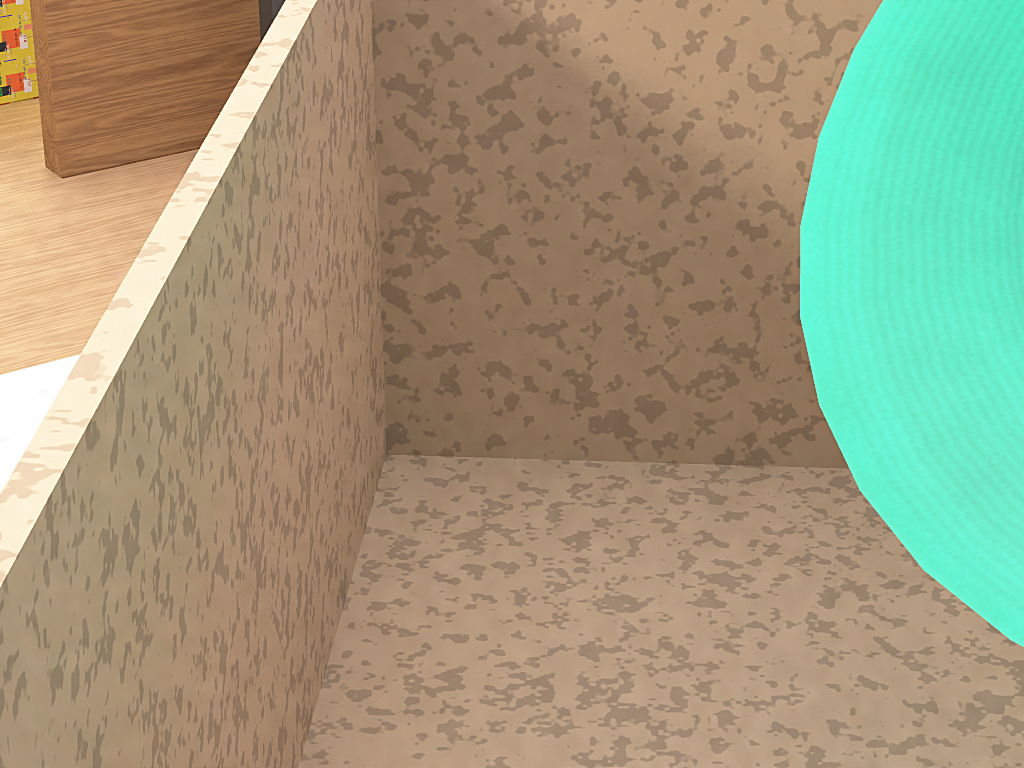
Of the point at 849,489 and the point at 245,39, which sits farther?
the point at 245,39

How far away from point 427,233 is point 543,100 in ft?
0.121

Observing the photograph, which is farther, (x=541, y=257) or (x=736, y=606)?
(x=541, y=257)

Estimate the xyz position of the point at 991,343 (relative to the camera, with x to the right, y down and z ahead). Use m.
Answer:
(0.064, -0.005, 0.324)

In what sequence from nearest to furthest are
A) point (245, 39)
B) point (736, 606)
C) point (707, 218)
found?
1. point (736, 606)
2. point (707, 218)
3. point (245, 39)

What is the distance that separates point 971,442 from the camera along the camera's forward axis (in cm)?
31.2

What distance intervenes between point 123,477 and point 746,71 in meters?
0.224

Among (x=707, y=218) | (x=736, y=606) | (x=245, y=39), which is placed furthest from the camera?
(x=245, y=39)

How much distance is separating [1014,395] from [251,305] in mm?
110

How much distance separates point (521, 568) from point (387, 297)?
0.066 meters

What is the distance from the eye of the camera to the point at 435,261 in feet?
1.607

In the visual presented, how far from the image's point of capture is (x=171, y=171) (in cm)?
324.7

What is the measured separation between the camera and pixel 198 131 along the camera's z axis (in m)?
3.312

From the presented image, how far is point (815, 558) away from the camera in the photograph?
0.468m

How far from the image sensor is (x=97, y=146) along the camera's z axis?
3.233m

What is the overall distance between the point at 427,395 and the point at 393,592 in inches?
2.31

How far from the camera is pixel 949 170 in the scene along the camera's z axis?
0.344m

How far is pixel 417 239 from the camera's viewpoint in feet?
1.601

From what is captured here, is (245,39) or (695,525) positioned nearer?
(695,525)

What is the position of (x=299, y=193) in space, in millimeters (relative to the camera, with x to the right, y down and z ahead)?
(-34, -31, 390)

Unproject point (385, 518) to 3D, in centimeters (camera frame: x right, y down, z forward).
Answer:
(-2.5, 2.7, 48.4)

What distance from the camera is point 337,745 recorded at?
16.19 inches

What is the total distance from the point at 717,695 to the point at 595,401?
93mm
